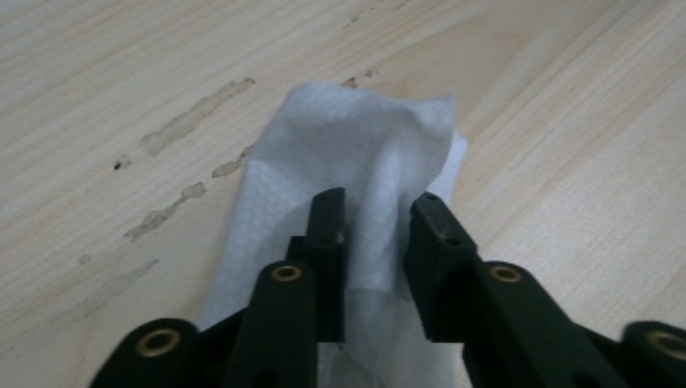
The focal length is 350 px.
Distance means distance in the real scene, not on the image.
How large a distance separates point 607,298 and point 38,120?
0.663 feet

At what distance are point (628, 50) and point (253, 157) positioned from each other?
0.152m

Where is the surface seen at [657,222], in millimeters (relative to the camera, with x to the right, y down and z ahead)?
(108, 10, 120)

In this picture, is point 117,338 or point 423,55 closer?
point 117,338

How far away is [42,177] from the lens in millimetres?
117

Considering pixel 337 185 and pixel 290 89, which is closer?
pixel 337 185

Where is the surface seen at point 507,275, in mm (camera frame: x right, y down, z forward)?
(32, 16, 68)

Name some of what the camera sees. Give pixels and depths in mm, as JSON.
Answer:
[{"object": "wipe", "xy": [356, 146], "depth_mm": 100}]

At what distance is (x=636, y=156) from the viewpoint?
126mm

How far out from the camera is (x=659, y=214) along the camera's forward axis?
0.397ft

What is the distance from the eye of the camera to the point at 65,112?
0.124m

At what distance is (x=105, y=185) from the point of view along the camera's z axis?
0.384 feet

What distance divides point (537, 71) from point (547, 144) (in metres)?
0.030

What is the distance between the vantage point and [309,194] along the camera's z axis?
0.101 m

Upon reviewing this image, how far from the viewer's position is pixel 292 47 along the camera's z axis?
134 mm

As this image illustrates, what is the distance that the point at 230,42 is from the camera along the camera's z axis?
0.438ft
